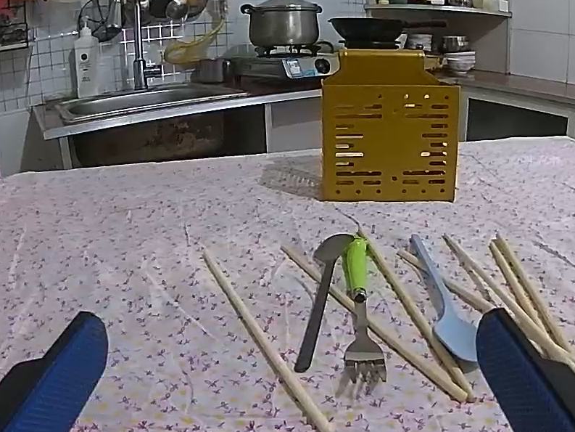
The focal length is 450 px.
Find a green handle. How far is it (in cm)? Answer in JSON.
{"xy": [357, 265], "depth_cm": 34.5}
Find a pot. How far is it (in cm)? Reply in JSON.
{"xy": [281, 21], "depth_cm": 143.5}
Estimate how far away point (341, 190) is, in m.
0.496
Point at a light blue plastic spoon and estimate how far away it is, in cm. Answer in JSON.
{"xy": [446, 308], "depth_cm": 28.5}
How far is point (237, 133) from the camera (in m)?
1.370
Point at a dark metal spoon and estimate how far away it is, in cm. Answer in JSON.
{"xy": [323, 295], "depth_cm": 31.7}
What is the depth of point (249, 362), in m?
0.255
